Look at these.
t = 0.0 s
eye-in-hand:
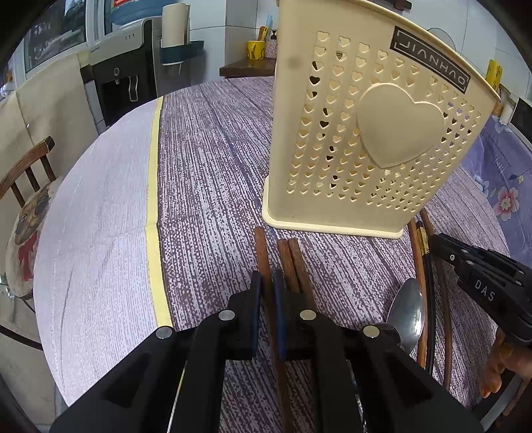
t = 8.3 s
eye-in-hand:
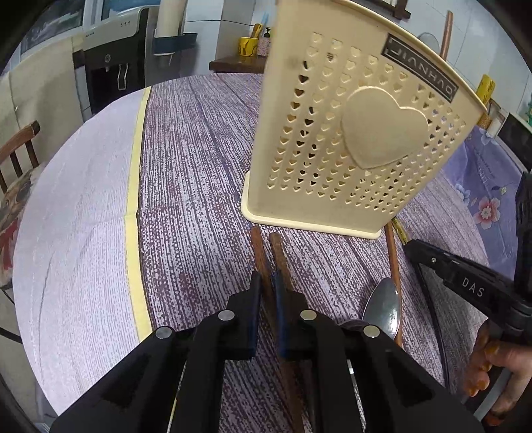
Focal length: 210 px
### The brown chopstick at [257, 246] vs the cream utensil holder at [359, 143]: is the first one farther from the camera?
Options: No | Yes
Yes

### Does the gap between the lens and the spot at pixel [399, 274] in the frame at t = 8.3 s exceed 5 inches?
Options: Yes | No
Yes

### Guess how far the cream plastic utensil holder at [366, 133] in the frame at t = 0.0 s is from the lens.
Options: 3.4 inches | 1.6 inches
3.4 inches

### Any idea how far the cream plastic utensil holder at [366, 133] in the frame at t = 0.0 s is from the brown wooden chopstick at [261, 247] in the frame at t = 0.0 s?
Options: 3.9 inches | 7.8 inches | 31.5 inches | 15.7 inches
3.9 inches

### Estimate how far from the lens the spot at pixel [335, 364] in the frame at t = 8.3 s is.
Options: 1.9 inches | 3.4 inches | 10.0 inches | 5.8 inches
1.9 inches

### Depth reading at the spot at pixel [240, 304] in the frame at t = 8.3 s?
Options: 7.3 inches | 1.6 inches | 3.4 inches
3.4 inches

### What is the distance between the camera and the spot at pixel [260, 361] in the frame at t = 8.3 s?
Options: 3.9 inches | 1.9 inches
3.9 inches

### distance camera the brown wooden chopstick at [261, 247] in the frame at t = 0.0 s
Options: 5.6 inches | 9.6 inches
5.6 inches

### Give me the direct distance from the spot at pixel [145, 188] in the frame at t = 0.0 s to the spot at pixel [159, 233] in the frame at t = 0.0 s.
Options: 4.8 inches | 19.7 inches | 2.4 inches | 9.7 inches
2.4 inches

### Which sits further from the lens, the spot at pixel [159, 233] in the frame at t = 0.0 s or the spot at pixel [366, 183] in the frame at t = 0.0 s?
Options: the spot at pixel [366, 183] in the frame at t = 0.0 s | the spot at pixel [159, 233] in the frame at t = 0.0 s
the spot at pixel [159, 233] in the frame at t = 0.0 s

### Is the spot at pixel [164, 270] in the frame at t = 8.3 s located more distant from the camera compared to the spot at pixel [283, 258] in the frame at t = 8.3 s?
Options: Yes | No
No

